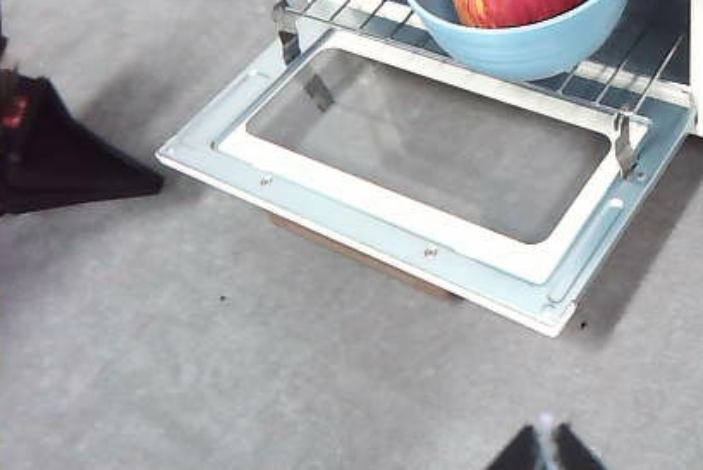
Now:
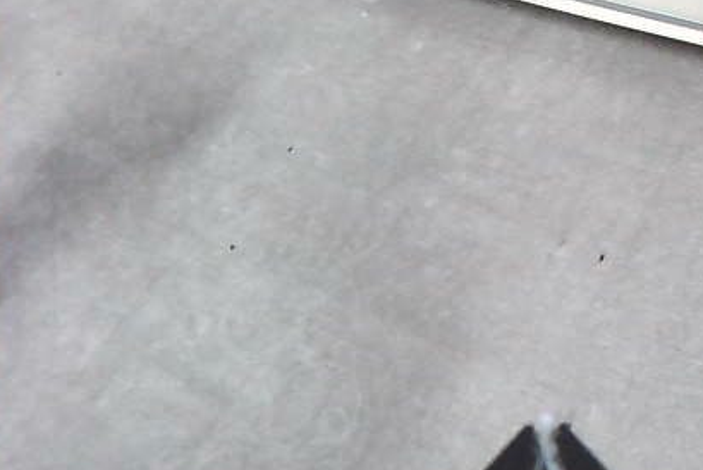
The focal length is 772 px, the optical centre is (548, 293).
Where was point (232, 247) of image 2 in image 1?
[223, 298]
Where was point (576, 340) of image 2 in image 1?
[555, 403]
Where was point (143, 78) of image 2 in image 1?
[146, 131]
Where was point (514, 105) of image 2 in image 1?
[505, 176]
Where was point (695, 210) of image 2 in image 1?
[673, 284]
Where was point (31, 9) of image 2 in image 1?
[39, 58]
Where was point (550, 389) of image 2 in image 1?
hidden
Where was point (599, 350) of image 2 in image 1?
[576, 414]
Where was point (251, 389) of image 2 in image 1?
[232, 440]
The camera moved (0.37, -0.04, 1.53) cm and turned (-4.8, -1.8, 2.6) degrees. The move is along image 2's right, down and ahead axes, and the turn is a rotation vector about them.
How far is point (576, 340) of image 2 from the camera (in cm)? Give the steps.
In image 1: (555, 403)
Lens distortion: small
With the camera's turn undone = (555, 403) rotated by (4.8, 1.8, -2.6) degrees = (583, 337)
Disparity in x = 583 - 576 = 7 px, too small to triangulate
Estimated depth ≈ 39.1 cm
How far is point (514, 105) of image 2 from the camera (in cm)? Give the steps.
In image 1: (505, 176)
Lens distortion: small
With the camera's turn undone = (505, 176) rotated by (4.8, 1.8, -2.6) degrees = (522, 111)
Disparity in x = 522 - 514 = 8 px, too small to triangulate
Estimated depth ≈ 47.1 cm
